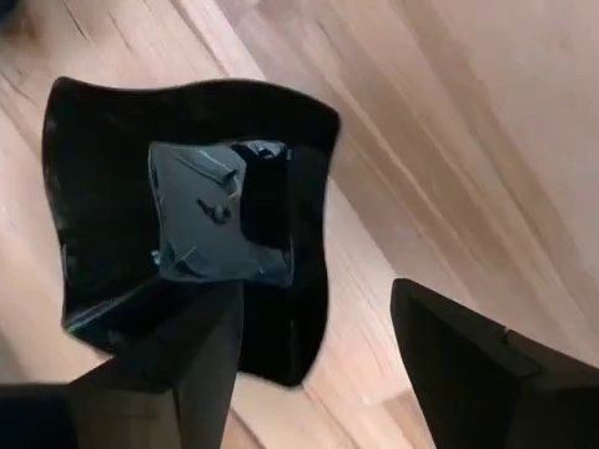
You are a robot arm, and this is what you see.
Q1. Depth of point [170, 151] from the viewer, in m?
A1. approximately 0.111 metres

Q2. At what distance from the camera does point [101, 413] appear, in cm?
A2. approximately 3.8 centimetres

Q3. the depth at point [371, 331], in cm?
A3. approximately 15.0 centimetres

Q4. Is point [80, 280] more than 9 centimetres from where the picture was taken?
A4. yes

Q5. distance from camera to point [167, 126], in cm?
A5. approximately 11.0 centimetres

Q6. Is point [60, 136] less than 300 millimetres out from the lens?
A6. yes

